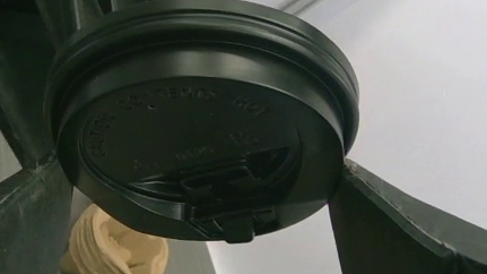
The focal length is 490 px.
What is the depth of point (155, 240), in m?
0.579
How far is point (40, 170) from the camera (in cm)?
12.8
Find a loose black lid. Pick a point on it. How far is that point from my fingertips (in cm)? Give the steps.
Where the fingertips would meet: pixel (198, 168), depth ≈ 14.9 cm
Loose black lid: pixel (205, 97), depth ≈ 11.3 cm
Forward = object depth - fingertip depth = 11.3 - 14.9 = -3.6 cm
Right of the fingertips ≈ 0.2 cm
Down from the fingertips ≈ -2.1 cm
Total distance = √(forward² + right² + down²) = √((-3.6)² + 0.2² + (-2.1)²) = 4.2 cm
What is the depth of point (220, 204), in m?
0.143
